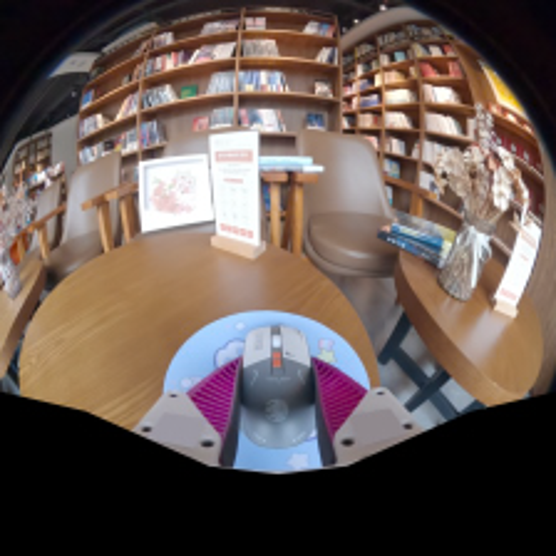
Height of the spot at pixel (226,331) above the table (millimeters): 0
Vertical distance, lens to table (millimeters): 192
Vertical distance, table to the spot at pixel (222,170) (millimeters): 147
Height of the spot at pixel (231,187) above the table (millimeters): 117
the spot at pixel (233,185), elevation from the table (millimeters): 121
